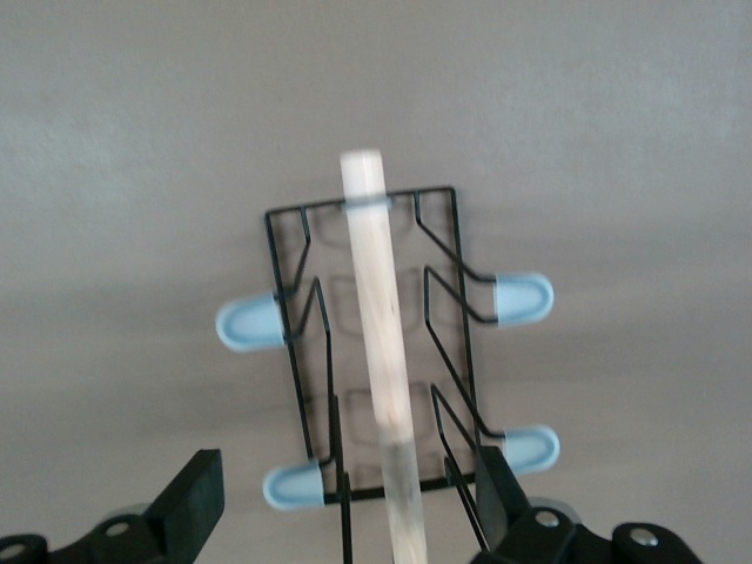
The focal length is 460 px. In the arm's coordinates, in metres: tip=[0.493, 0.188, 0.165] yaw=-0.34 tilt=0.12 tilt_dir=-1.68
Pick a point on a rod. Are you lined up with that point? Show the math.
Rod: at (385, 366)
Going straight down, the gripper lands at: (359, 324)
Gap right in the image: about 0.013 m
Gap up in the image: about 0.034 m, ignoring height (the point only appears below the landing spot because of the viewpoint)
Image right, in the arm's axes = (cos(yaw), sin(yaw)) = (cos(-0.34), sin(-0.34)) = (0.943, -0.333)
Image up, in the arm's axes = (-sin(yaw), cos(yaw)) = (0.333, 0.943)
Move = gap right * image right + gap up * image up = 0.013 * (0.943, -0.333) + 0.034 * (0.333, 0.943) = (0.024, 0.028) m
Target = tip + move = (0.493, 0.188) + (0.024, 0.028) = (0.517, 0.216) m
Length of the move = sqrt(0.024^2 + 0.028^2) = 0.037 m
Lined up (within 0.02 m)? 0.037 >= 0.02, so no
